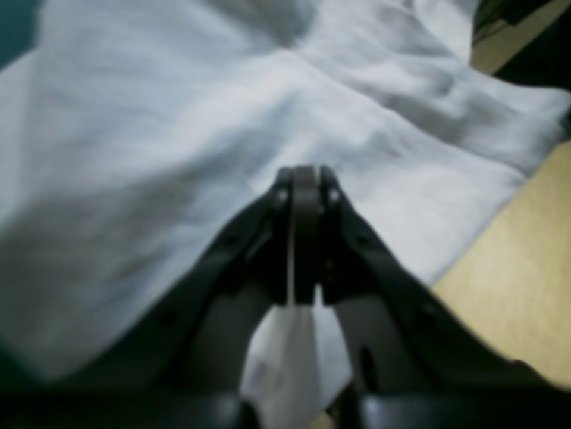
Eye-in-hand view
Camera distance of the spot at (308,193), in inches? Roughly 4.0 inches from the viewpoint.
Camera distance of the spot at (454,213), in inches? Roughly 5.5 inches from the viewpoint.
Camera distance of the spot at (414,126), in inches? Roughly 5.9 inches from the viewpoint.
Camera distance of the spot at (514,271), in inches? Roughly 38.9 inches from the viewpoint.
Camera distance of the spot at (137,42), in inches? Roughly 5.4 inches from the viewpoint.
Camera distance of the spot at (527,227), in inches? Roughly 40.2 inches from the viewpoint.
